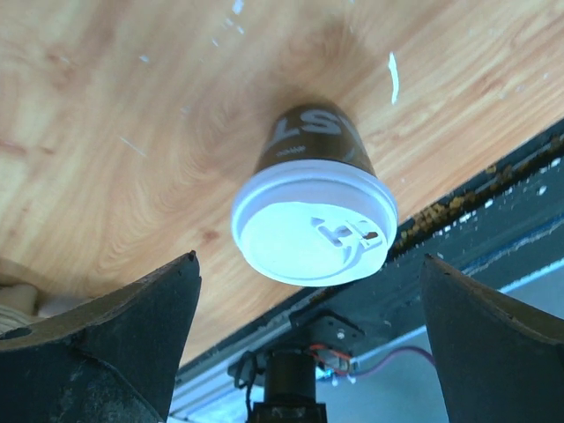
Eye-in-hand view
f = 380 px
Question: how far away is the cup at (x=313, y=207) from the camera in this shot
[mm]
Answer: 182

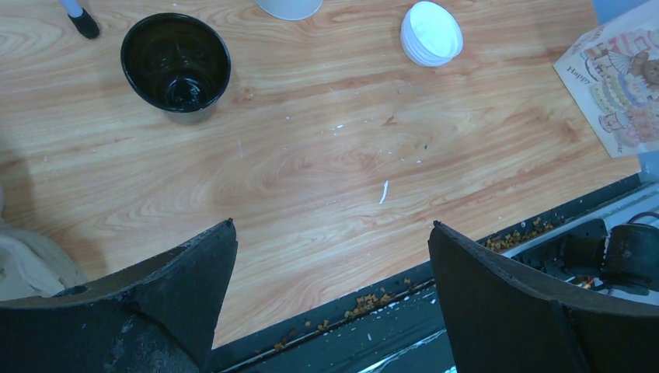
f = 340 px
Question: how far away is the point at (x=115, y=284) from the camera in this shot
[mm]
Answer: 79

